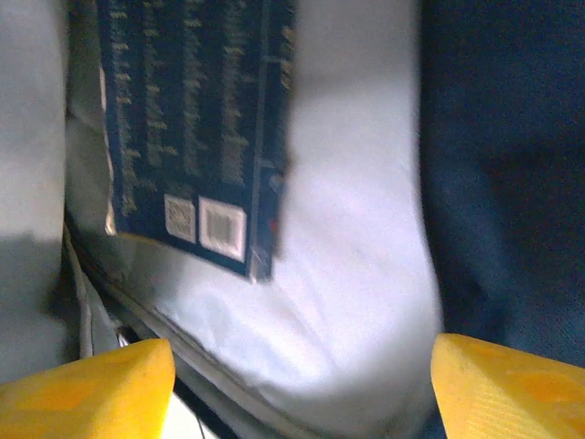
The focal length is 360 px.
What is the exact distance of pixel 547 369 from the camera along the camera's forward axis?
0.07 metres

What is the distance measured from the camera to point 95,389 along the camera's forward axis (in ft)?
0.22

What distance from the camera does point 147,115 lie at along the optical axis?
0.667 ft

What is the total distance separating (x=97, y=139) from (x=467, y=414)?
0.28 m

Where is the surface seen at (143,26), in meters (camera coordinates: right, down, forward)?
(-0.078, -0.104, 0.189)

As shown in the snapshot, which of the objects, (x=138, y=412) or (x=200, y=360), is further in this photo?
(x=200, y=360)

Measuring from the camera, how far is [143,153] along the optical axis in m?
0.21

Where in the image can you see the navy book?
(193, 120)

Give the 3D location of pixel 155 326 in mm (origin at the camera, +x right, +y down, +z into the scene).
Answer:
(-104, 78, 273)

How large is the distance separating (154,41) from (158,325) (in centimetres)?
19.5

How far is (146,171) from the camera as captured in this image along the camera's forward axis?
21.6 centimetres

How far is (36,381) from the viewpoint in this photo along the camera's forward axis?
6.9cm

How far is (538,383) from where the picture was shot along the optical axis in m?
0.07

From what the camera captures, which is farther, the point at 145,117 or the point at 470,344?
the point at 145,117

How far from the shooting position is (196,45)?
0.568 feet

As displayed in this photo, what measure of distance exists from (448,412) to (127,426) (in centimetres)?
7.1
